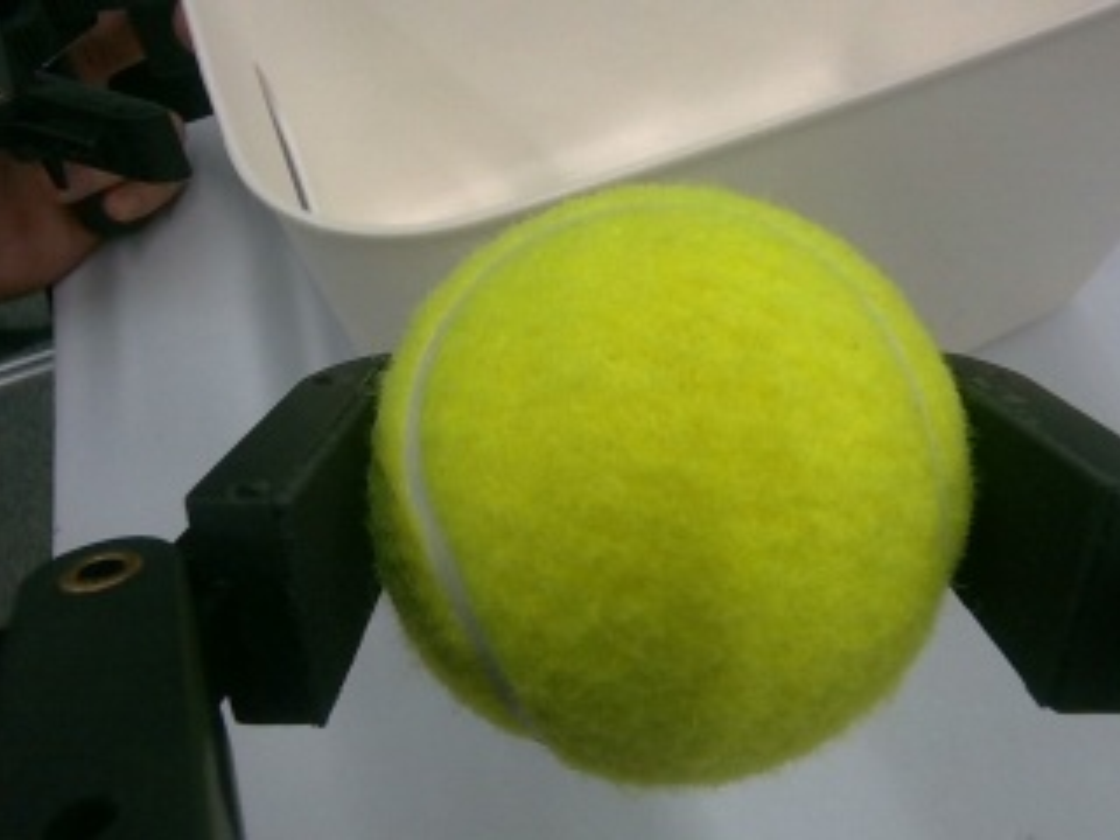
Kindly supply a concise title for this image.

Tennis Ball Held Before a White Bin

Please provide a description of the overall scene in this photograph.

A black gripper holds a fuzzy yellow-green ball between its two jaws above a pale, smooth surface. A white, open container with a rounded corner stands behind the ball. Part of a person's hand and some dark equipment are visible at the upper left.

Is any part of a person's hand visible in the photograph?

Yes, at the upper left.

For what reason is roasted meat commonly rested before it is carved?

Resting allows the meat to retain more of its juices when it is cut.

How wide does the hand have to open to take the yellow tennis ball located at [673, 481]?

6.7cm or so.

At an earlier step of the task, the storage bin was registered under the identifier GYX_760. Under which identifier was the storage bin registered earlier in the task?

GYX_760

